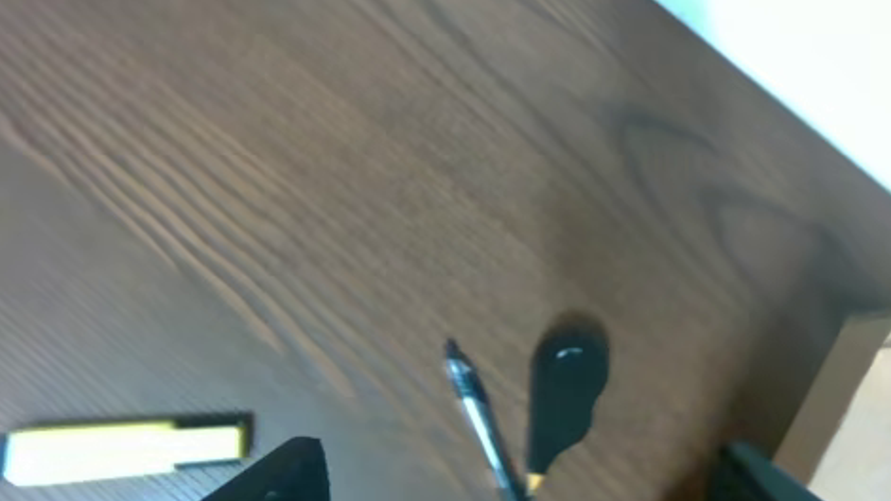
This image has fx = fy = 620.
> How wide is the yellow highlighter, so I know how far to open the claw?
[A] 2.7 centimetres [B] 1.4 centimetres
A
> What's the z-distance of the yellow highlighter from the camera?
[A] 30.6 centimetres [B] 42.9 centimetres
A
